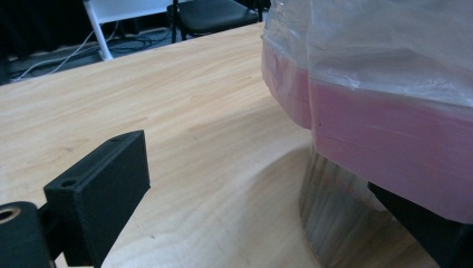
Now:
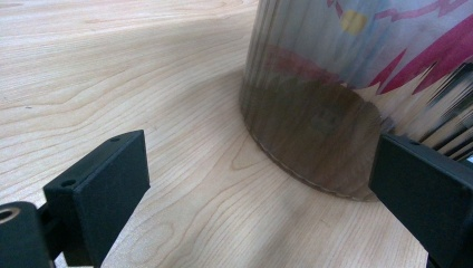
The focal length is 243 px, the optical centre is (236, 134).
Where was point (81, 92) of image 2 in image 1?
[188, 216]
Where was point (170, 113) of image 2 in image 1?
[260, 242]
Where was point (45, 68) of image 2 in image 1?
[162, 189]
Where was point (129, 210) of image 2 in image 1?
on the gripper
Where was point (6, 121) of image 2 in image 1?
[138, 251]
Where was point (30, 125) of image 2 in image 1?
[153, 256]
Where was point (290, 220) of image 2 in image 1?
out of view
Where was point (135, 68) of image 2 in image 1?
[230, 183]
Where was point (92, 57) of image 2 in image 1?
[195, 172]
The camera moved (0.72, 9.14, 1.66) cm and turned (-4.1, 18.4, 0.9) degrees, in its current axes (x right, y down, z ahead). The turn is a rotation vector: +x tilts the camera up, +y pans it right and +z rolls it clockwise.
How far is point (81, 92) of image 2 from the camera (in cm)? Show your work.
Match in image 1: (188, 216)
Lens distortion: small
With the camera's turn undone = (188, 216) rotated by (4.1, -18.4, -0.9) degrees = (102, 207)
Parallax in y = 207 - 92 = 115 px
Pixels from centre = 207 - 134 = 73 px
Depth = (focal length * move down - pixels from centre * move ahead) / parallax = (243 * 9.14 - 73 * 1.66) / 115 = (2221.02 - 121.18) / 115 = 2099.84 / 115 = 18.3 cm
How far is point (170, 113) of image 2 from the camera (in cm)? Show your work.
Match in image 1: (260, 242)
Lens distortion: small
With the camera's turn undone = (260, 242) rotated by (4.1, -18.4, -0.9) degrees = (183, 224)
Parallax in y = 224 - 113 = 111 px
Pixels from centre = 224 - 134 = 90 px
Depth = (focal length * move down - pixels from centre * move ahead) / parallax = (243 * 9.14 - 90 * 1.66) / 111 = (2221.02 - 149.4) / 111 = 2071.62 / 111 = 18.7 cm
